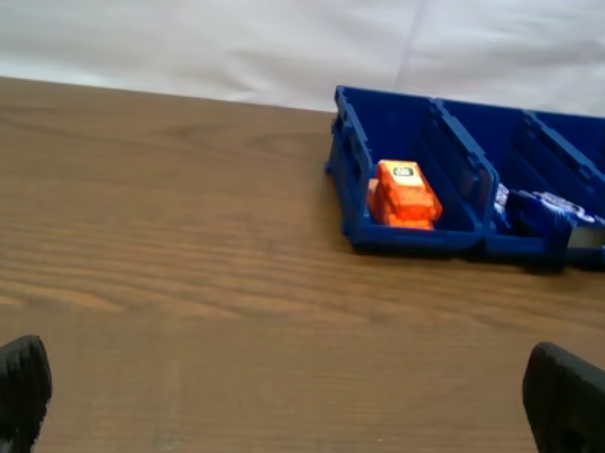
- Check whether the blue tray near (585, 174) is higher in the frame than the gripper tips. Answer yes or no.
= Yes
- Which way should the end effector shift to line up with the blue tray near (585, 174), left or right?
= right
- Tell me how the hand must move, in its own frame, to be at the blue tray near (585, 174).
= 0.228 metres right, then 0.089 metres down, then 0.300 metres forward
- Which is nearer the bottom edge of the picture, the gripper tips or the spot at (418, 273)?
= The gripper tips
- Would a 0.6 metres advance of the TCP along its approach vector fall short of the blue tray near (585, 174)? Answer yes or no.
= No
